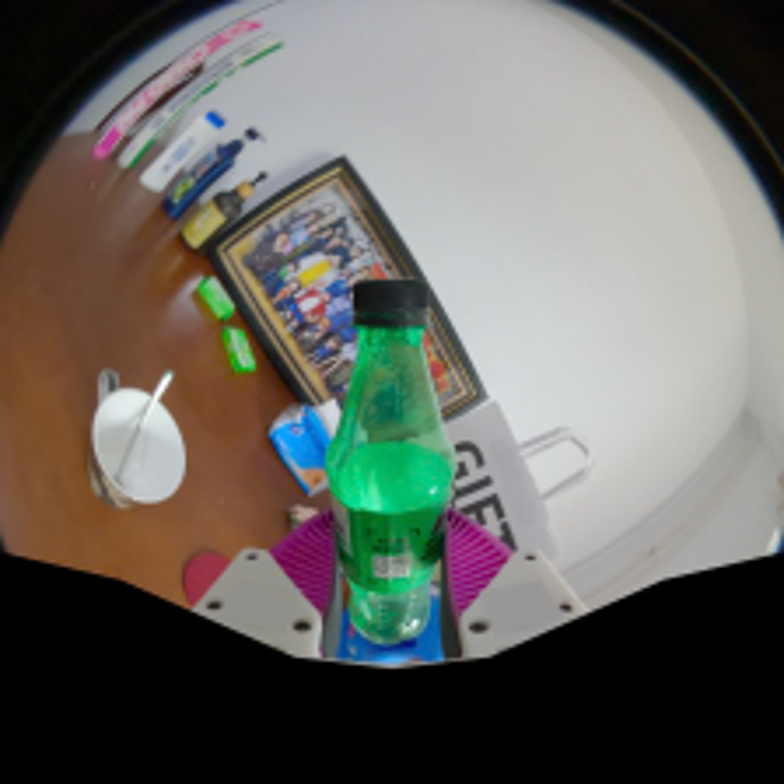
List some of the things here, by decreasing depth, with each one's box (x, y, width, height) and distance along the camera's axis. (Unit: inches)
framed group photo: [210, 158, 276, 262]; 21.8 in
blue and white packet: [270, 406, 62, 91]; 18.9 in
small green packet: [220, 326, 36, 48]; 18.7 in
small green packet: [196, 276, 38, 46]; 18.4 in
white gift bag: [444, 399, 148, 157]; 18.3 in
dark blue bottle: [164, 140, 81, 80]; 14.5 in
red round object: [182, 553, 49, 53]; 9.1 in

